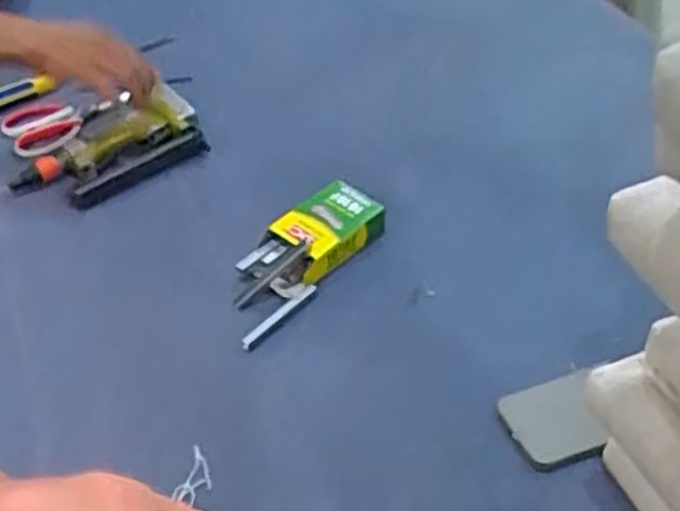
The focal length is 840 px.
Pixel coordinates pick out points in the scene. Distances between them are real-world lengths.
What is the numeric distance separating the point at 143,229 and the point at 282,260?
213 millimetres

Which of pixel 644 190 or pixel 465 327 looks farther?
pixel 465 327

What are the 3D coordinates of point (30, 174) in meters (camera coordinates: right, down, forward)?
(-0.393, -0.103, 1.047)

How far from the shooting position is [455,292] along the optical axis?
0.886 metres

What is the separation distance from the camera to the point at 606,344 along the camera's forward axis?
0.814m

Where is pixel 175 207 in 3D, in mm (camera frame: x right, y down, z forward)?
(-204, -60, 1032)

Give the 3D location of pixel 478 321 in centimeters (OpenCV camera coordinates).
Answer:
(14.0, 6.7, 85.8)

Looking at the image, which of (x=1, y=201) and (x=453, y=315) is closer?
(x=453, y=315)

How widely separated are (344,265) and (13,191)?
0.444 m

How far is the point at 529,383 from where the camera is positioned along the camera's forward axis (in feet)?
2.618

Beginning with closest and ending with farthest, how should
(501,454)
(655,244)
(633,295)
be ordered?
1. (655,244)
2. (501,454)
3. (633,295)

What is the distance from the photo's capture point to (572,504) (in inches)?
27.75

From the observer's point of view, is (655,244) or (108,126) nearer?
(655,244)

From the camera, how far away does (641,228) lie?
530 mm

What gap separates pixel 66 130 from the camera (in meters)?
1.117

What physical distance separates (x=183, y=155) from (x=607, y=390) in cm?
62.8

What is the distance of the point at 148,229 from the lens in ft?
3.330

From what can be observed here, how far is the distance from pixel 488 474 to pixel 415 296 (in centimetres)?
22.0

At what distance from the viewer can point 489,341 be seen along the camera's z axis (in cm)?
84.1

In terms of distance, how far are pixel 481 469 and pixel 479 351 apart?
0.130 m

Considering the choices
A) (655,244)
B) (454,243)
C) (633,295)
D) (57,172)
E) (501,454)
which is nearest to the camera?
(655,244)

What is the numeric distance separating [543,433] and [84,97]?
76.9cm

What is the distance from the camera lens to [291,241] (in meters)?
0.924
